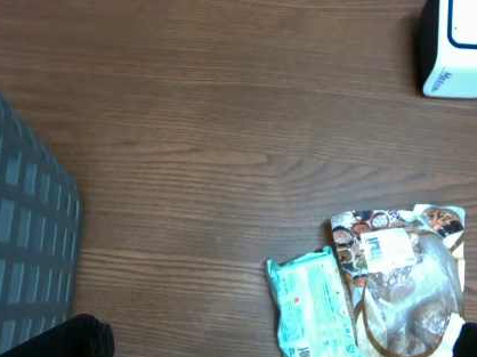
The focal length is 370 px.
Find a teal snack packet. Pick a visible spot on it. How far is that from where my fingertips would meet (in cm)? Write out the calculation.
Where the fingertips would meet: at (275, 338), depth ≈ 9.5 cm
Teal snack packet: at (316, 340), depth ≈ 36.0 cm
Ahead = object depth − fingertip depth = 36.0 − 9.5 = 26.5 cm
Right of the fingertips ≈ 3.7 cm
Down from the fingertips ≈ 9.6 cm
Total distance = √(ahead² + right² + down²) = √(26.5² + 3.7² + 9.6²) = 28.4 cm
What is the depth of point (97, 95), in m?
0.428
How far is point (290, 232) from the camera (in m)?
0.406
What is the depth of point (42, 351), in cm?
7.3
